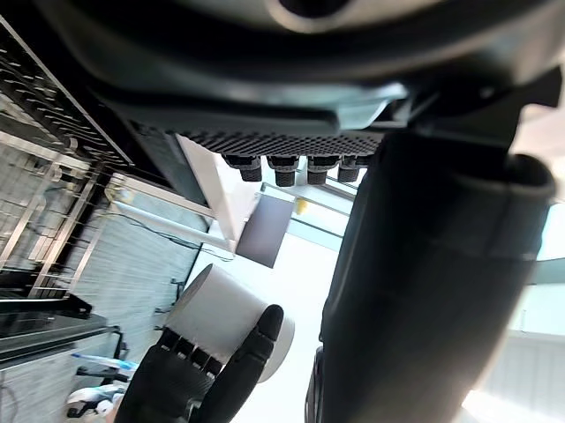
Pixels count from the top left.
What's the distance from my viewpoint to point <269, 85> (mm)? Approximately 50 millimeters
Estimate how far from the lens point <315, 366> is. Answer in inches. Approximately 3.1 inches
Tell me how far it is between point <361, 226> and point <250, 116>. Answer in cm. Approximately 3.5 centimeters
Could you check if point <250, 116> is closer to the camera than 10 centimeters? Yes
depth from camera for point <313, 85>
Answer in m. Approximately 0.050 meters
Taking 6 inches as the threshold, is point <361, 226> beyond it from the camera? No
